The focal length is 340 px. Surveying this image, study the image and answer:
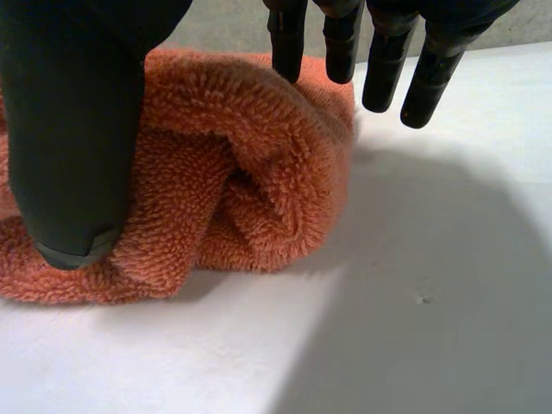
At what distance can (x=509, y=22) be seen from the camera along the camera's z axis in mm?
523

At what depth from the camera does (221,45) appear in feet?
2.530

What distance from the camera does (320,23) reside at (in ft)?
2.135

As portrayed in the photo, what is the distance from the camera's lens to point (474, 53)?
0.509 m

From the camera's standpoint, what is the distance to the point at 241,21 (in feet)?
2.370

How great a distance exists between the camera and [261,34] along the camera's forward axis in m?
0.714

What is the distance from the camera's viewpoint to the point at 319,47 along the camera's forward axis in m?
0.672

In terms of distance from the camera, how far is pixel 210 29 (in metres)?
0.767

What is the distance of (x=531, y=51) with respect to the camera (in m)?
0.445
